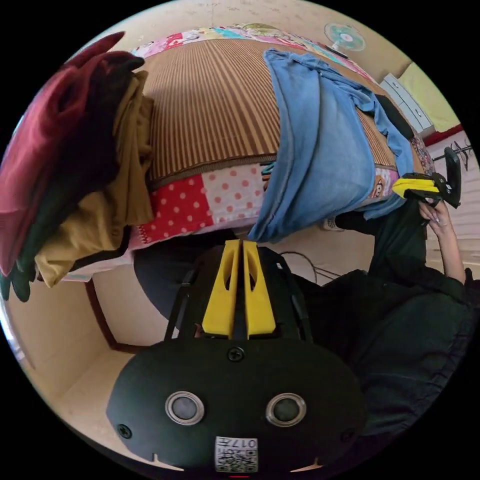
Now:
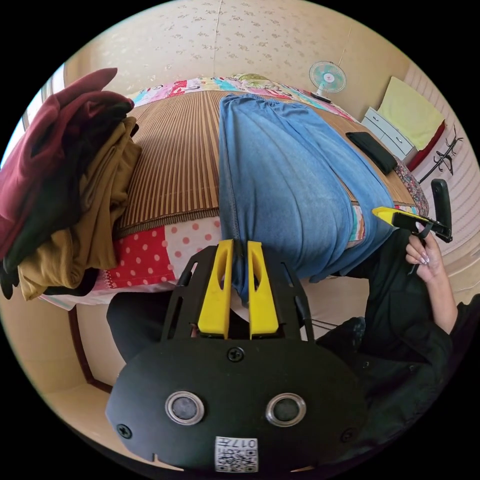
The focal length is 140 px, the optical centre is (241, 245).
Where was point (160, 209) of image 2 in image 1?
[194, 158]
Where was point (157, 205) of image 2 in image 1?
[190, 154]
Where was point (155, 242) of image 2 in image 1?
[193, 190]
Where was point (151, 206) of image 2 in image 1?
[182, 155]
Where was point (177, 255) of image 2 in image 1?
[217, 200]
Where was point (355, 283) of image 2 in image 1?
[360, 238]
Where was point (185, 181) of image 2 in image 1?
[215, 129]
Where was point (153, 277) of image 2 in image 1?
[192, 224]
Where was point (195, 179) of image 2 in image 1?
[225, 127]
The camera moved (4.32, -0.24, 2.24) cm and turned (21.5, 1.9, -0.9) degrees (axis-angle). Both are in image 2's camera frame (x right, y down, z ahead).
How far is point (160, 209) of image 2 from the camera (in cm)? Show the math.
In image 1: (194, 158)
Lens distortion: too large to triangulate
Estimated depth ≈ 17.4 cm
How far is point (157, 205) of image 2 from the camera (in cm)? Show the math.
In image 1: (190, 154)
Lens distortion: too large to triangulate
Estimated depth ≈ 17.6 cm
